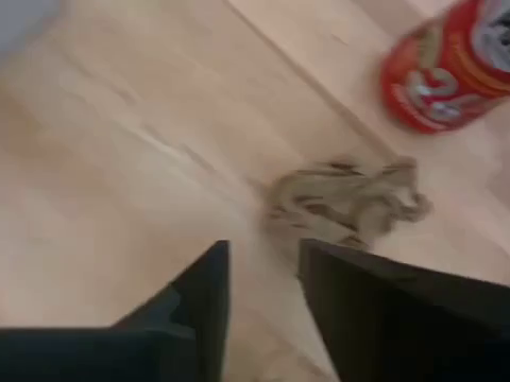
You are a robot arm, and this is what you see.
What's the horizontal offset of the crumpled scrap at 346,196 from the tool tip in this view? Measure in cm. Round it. right by 6 cm
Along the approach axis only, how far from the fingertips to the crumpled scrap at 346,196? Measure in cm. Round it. 9 cm
